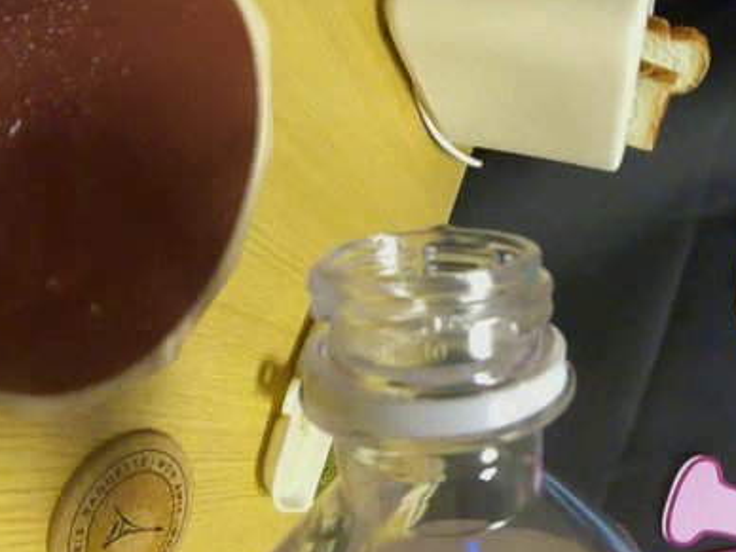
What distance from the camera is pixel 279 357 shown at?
0.368 m

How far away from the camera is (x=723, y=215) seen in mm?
612

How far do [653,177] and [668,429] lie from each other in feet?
1.067

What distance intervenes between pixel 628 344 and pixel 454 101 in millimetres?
374

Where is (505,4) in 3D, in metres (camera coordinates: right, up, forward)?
(0.070, 0.177, 0.314)

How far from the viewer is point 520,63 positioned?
338 mm

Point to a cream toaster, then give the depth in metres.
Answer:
(532, 35), 0.317 metres

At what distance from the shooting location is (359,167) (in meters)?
0.425

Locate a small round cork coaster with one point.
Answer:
(120, 516)

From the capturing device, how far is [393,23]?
351mm

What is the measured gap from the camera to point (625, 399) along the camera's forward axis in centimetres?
60.6

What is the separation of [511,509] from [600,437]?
59.6 cm

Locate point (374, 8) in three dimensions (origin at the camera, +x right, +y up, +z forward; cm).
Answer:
(-0.2, 20.4, 38.0)

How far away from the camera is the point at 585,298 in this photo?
2.103ft

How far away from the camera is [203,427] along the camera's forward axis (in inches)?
12.02

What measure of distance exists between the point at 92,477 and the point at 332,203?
245 mm

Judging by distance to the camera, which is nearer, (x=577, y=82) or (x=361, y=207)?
(x=577, y=82)

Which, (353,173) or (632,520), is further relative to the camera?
(632,520)

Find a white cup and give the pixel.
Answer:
(38,154)

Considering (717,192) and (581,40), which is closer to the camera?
(581,40)
